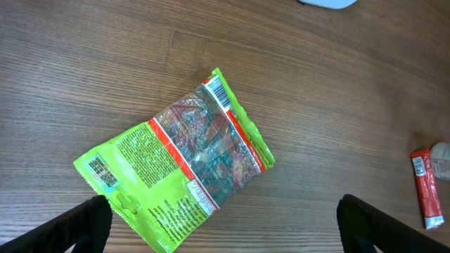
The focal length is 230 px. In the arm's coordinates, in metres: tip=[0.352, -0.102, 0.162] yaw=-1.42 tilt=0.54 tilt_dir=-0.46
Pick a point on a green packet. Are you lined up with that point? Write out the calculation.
Green packet: at (172, 168)
Where the gripper would land: (176, 155)
Gap right in the picture: about -0.003 m
Gap up in the picture: about -0.014 m
Picture right, in the arm's axes = (cos(yaw), sin(yaw)) = (cos(-1.42), sin(-1.42)) = (0.150, -0.989)
Picture up, in the arm's axes = (-sin(yaw), cos(yaw)) = (0.989, 0.150)
Move = gap right * picture right + gap up * picture up = -0.003 * (0.150, -0.989) + (-0.014) * (0.989, 0.150) = (-0.014, 0.001) m
Goal = tip + move = (0.352, -0.102) + (-0.014, 0.001) = (0.338, -0.101) m
Distance to move = sqrt((-0.014)^2 + 0.001^2) = 0.014 m
Lined up (within 0.02 m)? 0.014 < 0.02, so yes
